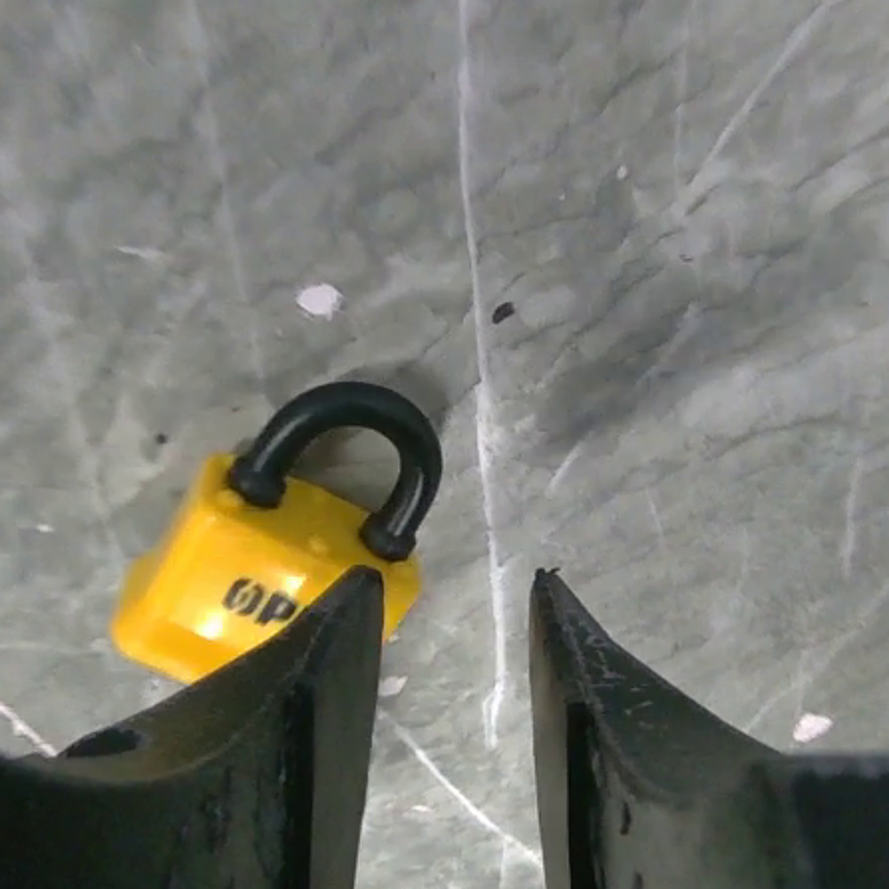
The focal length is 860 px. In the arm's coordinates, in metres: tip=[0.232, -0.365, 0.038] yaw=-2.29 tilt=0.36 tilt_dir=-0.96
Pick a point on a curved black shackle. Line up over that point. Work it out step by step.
Curved black shackle: pixel (416, 470)
Where the gripper would land: (449, 497)
Gap right in the image ≈ -0.006 m
Gap up in the image ≈ 0.012 m
Image right, in the arm's axes = (cos(yaw), sin(yaw)) = (cos(-2.29), sin(-2.29)) = (-0.659, -0.752)
Image up, in the arm's axes = (-sin(yaw), cos(yaw)) = (0.752, -0.659)
Move = gap right * image right + gap up * image up = -0.006 * (-0.659, -0.752) + 0.012 * (0.752, -0.659) = (0.013, -0.003) m
Target = tip + move = (0.232, -0.365) + (0.013, -0.003) = (0.245, -0.368) m
Length of the move = sqrt(0.013^2 + (-0.003)^2) = 0.013 m
Lined up already (within 0.02 m)? 0.013 < 0.02, so yes
